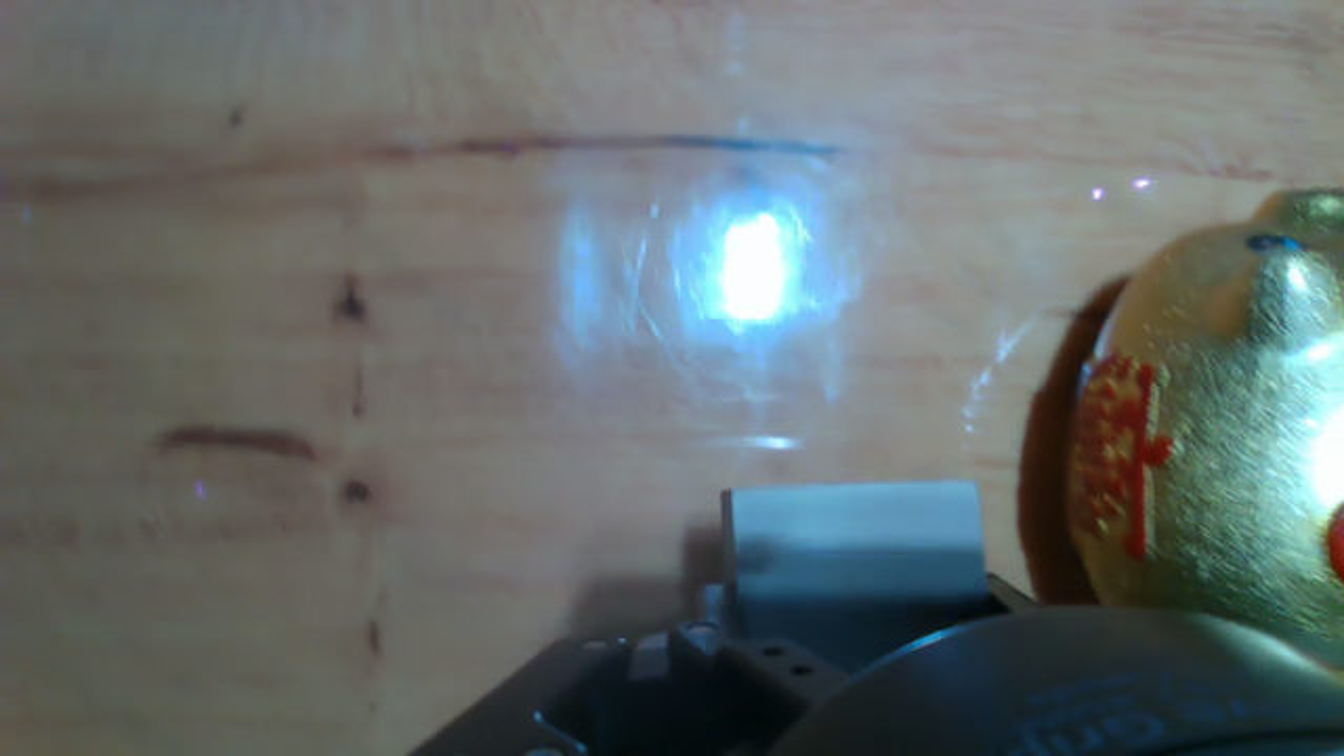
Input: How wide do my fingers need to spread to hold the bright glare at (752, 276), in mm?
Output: 24
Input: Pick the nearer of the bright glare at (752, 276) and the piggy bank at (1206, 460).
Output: piggy bank
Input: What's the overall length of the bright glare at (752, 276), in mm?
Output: 40
